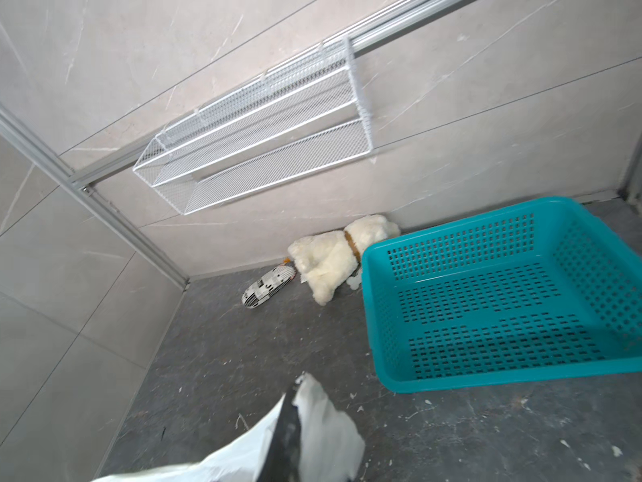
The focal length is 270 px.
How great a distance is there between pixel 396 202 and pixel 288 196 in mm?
258

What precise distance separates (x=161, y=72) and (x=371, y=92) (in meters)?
0.384

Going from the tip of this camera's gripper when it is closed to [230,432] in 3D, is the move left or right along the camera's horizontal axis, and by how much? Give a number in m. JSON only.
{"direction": "left", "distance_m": 0.176}

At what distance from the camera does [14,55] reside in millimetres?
490

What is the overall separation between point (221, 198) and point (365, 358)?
0.412 meters

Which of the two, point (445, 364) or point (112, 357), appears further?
point (112, 357)

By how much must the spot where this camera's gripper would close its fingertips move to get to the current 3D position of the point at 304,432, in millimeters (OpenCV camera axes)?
(0, -5, -26)

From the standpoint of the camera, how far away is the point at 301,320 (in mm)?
630

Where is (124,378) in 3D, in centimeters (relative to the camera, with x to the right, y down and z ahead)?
(-54.8, 35.9, 72.3)

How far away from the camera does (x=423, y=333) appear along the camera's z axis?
512mm

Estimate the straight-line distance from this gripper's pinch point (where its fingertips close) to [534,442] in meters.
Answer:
0.449

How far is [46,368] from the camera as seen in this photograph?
22.73 inches

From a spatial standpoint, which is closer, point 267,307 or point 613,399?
point 613,399

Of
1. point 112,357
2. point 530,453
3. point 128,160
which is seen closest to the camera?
point 530,453

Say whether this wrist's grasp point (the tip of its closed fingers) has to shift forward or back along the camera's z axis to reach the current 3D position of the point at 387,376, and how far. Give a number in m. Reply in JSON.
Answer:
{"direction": "forward", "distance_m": 0.295}

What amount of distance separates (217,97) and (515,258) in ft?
2.072

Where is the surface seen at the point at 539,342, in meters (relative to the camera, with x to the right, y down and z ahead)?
(0.341, 0.148, 0.440)

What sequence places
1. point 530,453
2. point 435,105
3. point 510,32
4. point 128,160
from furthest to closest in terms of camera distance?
point 128,160 → point 435,105 → point 510,32 → point 530,453

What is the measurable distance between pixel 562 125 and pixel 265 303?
695mm

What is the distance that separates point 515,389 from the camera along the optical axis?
41.6 centimetres

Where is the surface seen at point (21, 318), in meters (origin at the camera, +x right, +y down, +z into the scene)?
(-0.654, 0.158, 0.552)

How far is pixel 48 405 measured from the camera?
56.8 cm

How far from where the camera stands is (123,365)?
2.385 feet

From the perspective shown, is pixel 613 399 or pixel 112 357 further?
pixel 112 357

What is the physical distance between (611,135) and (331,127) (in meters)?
0.488

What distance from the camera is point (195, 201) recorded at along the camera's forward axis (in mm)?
583

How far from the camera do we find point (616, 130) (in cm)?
49.2
